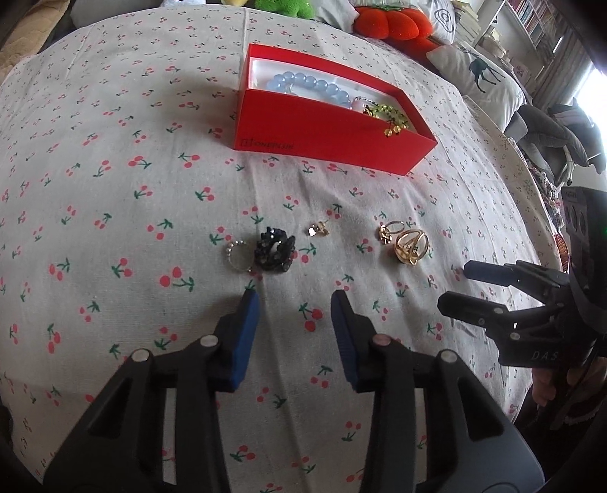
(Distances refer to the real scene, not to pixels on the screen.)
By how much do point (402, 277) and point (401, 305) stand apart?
0.023 meters

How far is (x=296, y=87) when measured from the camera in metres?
0.172

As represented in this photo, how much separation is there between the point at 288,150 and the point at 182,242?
0.108 m

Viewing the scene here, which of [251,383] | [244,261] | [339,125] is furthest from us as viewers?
[339,125]

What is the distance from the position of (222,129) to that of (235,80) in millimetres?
88

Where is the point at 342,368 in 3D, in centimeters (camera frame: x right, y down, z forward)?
(2.6, 7.0, 11.2)

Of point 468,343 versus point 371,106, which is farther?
point 371,106

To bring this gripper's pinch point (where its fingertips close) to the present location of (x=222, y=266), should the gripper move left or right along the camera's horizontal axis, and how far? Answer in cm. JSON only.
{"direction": "left", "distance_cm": 3.8}

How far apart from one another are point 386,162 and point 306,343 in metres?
0.174

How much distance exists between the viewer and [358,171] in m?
0.198

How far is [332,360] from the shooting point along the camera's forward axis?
0.372 feet

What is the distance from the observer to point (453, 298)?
0.129m

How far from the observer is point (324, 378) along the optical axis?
0.106 meters

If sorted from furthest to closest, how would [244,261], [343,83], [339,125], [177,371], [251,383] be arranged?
1. [343,83]
2. [339,125]
3. [244,261]
4. [251,383]
5. [177,371]

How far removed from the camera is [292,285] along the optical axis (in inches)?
5.16

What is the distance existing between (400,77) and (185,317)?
21.08 inches

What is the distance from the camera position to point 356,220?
169mm

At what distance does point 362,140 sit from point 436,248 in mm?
117

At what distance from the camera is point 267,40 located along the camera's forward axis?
26.5cm

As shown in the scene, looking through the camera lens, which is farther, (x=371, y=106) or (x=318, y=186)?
(x=371, y=106)

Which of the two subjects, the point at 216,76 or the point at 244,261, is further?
the point at 216,76

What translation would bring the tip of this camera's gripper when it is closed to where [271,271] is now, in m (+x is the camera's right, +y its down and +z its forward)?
(-0.012, -0.016, 0.000)

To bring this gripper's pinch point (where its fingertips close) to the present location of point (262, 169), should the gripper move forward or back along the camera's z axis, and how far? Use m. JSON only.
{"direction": "forward", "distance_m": 0.033}

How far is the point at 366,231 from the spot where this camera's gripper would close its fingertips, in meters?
0.077

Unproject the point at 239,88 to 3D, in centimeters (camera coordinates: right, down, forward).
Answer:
(-5.4, -14.9, 19.2)

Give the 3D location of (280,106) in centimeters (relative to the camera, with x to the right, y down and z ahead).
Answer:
(-0.9, -8.7, 13.6)

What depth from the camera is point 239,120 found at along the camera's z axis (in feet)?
0.468
